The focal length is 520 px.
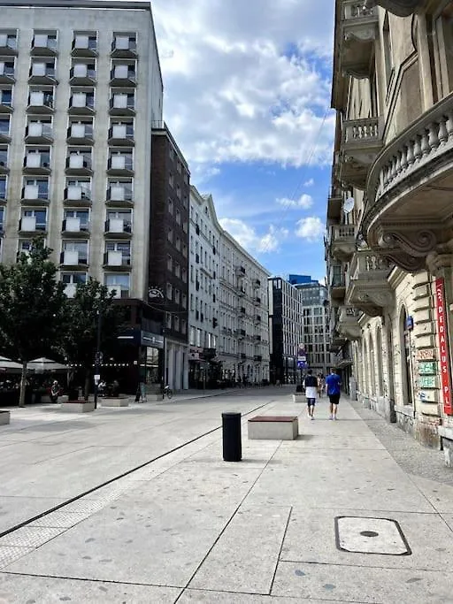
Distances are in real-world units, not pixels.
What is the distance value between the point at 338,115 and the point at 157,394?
21524 millimetres

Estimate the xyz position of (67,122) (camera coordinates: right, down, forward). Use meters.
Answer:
(-15.39, -17.41, 49.97)

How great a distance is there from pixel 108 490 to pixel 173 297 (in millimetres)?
45234

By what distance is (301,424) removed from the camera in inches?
691

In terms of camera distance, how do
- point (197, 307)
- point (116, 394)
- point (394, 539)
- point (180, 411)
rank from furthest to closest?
point (197, 307) > point (116, 394) > point (180, 411) > point (394, 539)

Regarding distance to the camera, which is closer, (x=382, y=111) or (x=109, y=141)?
(x=382, y=111)

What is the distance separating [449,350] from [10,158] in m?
48.5

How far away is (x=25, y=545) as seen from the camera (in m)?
5.33

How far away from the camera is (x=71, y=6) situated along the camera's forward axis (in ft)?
168

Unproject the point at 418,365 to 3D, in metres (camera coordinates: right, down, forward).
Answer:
(4.54, 1.50, 12.17)

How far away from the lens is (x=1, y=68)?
5031 centimetres

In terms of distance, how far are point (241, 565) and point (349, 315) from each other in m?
25.9

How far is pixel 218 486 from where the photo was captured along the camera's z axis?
784 centimetres

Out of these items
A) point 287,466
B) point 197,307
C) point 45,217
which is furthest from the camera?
point 197,307

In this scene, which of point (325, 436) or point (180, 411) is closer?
point (325, 436)

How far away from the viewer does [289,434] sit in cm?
1323

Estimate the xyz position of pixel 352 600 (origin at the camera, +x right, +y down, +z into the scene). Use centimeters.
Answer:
(96, 227, 392)

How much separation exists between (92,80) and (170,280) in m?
21.0

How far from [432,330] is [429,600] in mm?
7968

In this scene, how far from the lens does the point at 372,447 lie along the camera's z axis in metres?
12.0

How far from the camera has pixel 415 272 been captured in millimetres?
11305

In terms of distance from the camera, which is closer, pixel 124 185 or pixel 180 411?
pixel 180 411

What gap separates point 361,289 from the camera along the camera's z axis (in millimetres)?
16656
